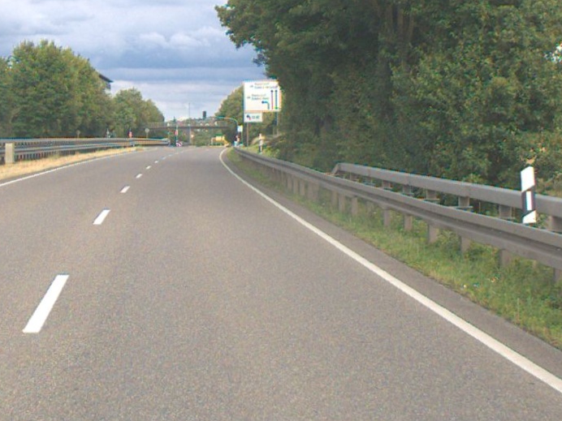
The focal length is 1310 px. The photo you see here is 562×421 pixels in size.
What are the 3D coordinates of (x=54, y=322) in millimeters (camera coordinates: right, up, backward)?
(-1813, -857, -10440)

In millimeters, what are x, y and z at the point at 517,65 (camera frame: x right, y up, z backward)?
(4314, 2539, -24295)

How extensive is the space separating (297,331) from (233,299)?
2.00 meters

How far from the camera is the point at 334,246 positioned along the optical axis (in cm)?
1795

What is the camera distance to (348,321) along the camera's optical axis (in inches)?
426

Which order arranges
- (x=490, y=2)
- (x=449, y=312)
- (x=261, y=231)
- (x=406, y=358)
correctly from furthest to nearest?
(x=490, y=2) > (x=261, y=231) > (x=449, y=312) > (x=406, y=358)

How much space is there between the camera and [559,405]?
768 cm

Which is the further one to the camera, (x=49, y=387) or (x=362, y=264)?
(x=362, y=264)

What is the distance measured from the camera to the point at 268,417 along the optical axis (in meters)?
7.14

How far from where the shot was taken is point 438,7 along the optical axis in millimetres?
26722

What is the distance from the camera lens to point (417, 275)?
14513 mm

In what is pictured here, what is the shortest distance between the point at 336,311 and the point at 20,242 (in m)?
7.63

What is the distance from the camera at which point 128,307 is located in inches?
450

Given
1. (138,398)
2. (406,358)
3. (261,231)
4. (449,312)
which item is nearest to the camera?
(138,398)

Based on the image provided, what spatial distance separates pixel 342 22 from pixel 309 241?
19.1m

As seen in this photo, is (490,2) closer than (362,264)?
No

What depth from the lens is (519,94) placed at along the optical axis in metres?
26.4

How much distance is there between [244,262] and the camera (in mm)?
15585

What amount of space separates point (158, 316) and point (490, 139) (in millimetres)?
14734

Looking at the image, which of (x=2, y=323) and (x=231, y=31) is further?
(x=231, y=31)

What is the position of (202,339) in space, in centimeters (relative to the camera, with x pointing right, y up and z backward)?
(-58, -91, -981)

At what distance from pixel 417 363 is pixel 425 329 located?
1549 mm

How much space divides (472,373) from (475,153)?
53.5 ft
